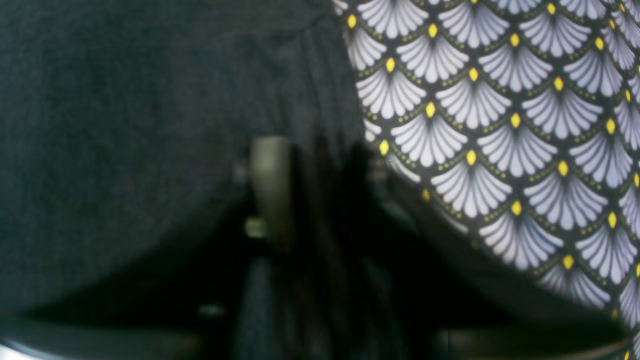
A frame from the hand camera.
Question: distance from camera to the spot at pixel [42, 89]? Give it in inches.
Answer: Close to 4.2 in.

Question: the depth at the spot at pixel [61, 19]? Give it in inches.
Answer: The camera is 4.4 in from the spot at pixel [61, 19].

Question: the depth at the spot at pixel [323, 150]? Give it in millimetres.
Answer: I'd say 108 mm.

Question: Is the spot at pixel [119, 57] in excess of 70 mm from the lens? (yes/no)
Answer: Yes

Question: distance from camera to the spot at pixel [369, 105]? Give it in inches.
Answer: About 4.7 in from the camera.

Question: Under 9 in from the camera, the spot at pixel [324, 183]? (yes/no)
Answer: Yes

